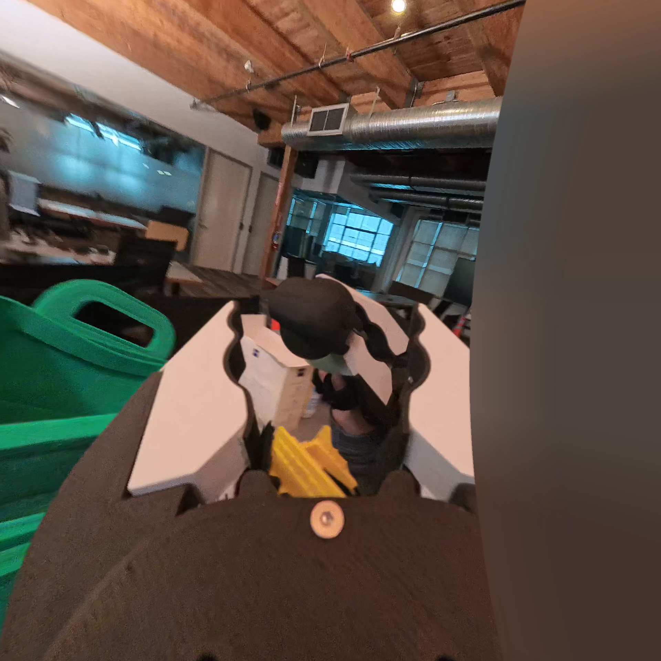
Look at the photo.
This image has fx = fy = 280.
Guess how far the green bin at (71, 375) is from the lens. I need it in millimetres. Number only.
387
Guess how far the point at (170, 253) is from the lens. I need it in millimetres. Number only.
2018
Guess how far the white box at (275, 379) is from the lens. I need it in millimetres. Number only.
689
